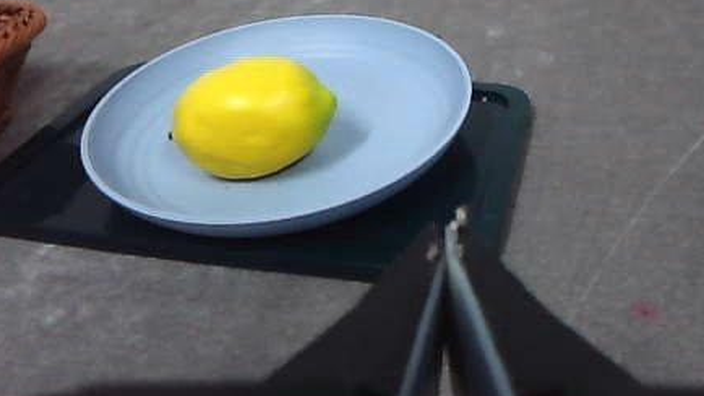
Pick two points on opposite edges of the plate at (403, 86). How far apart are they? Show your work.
Real size ≈ 19.2 cm
Opposite edges: (83, 165), (471, 87)
Apparent size = √((471 − 83)² + (165 − 87)²) = 396 px
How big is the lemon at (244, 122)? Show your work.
Real size ≈ 6.9 cm
Opposite edges: (197, 163), (307, 68)
Apparent size = √((307 − 197)² + (163 − 68)²) = 145 px
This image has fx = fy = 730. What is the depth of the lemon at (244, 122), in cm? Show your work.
Distance = focal length × real size / apparent size = 730 × 6.9 / 145 = 34.7 cm
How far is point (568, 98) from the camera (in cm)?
43.6
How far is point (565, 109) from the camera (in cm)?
42.5
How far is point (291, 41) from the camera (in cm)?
46.5
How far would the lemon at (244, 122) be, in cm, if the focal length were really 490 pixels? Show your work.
Distance = focal length × real size / apparent size = 490 × 6.9 / 145 = 23.3 cm
